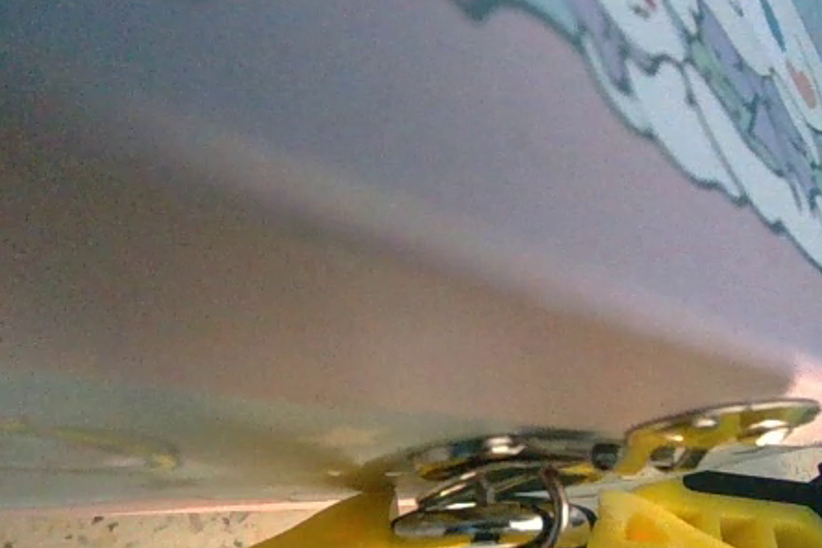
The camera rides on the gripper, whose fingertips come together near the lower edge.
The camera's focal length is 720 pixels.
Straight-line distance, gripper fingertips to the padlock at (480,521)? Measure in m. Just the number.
0.013
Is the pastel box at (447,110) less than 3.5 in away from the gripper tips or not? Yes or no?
Yes
